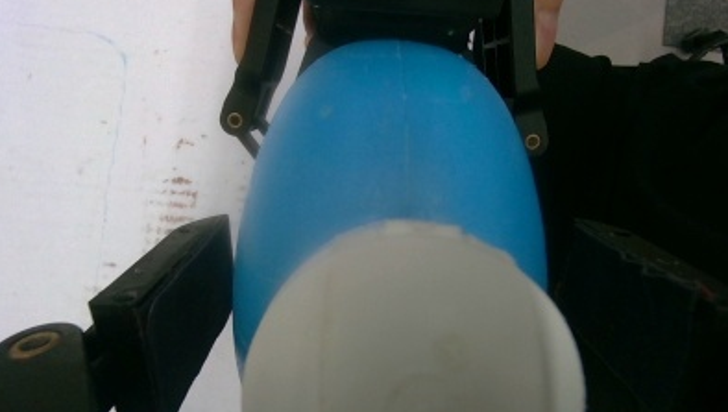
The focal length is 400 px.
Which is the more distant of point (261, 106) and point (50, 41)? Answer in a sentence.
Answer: Point (50, 41) is farther.
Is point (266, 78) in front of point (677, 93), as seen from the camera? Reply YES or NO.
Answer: YES
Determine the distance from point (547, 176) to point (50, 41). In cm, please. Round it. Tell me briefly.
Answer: 49 cm
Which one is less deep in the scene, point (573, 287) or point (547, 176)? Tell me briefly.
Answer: point (573, 287)
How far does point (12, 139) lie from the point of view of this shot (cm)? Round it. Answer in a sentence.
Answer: It's roughly 34 cm from the lens.
